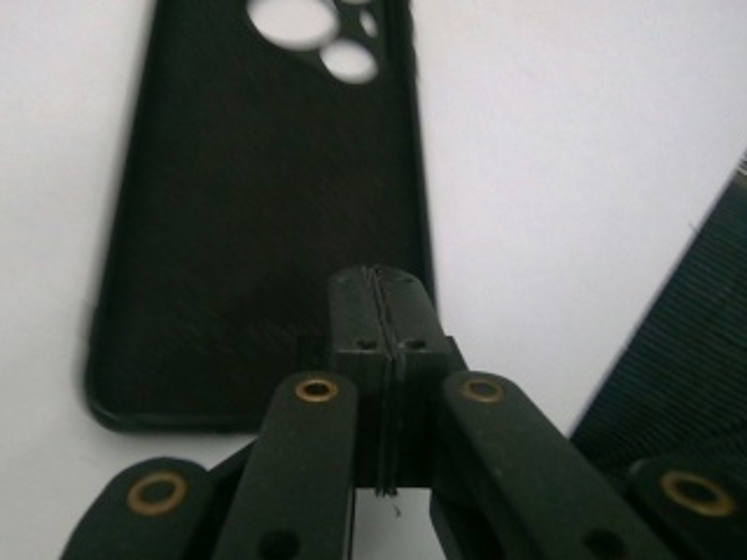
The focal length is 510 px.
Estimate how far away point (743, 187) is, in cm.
16.2
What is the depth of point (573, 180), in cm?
15.2
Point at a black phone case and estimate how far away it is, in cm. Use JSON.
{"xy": [271, 197], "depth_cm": 13.6}
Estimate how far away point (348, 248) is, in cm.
13.2
